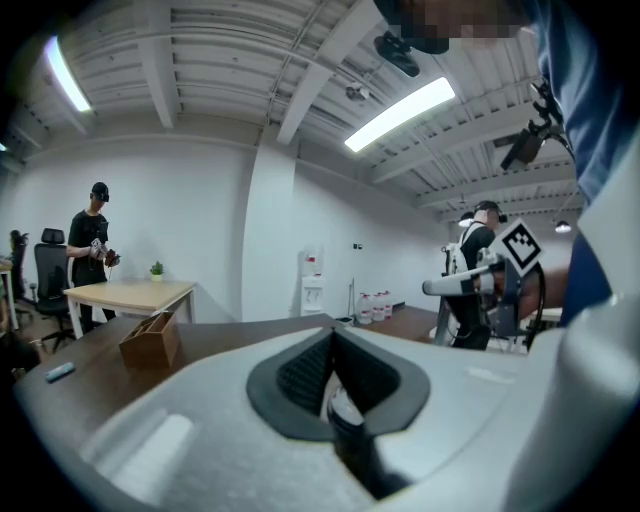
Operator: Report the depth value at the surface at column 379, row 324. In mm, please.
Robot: 2356 mm or so.
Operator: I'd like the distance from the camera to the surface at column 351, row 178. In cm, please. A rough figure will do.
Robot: I'd estimate 241 cm.
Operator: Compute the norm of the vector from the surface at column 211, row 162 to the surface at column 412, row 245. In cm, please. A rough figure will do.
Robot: It comes to 417 cm.
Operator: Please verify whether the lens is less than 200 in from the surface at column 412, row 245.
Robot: Yep.
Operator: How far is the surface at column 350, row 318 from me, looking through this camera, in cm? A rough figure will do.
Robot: The camera is 222 cm from the surface at column 350, row 318.
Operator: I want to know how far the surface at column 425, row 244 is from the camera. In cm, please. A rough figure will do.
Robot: Close to 371 cm.
